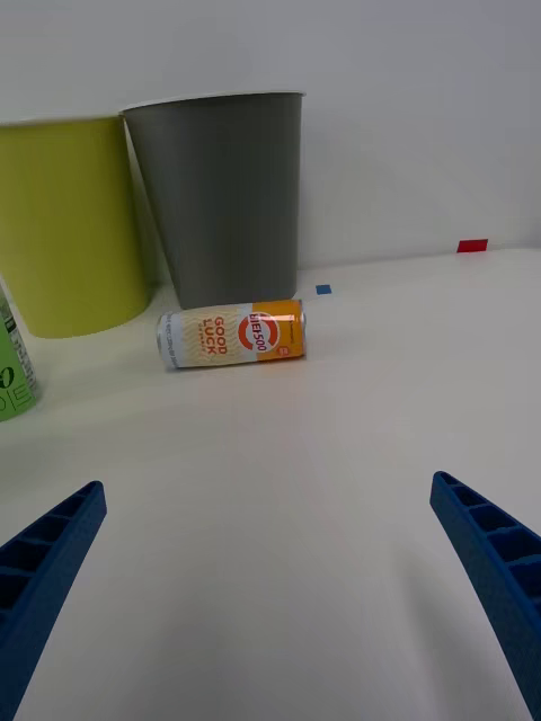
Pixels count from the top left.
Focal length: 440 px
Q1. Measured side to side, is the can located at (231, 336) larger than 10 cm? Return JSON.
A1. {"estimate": false}

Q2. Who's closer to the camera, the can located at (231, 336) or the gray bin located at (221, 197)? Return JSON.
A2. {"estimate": "can"}

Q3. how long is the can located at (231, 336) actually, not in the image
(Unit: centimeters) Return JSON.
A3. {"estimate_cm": 13.2}

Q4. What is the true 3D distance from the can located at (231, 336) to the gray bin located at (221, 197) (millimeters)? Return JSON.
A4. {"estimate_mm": 163}

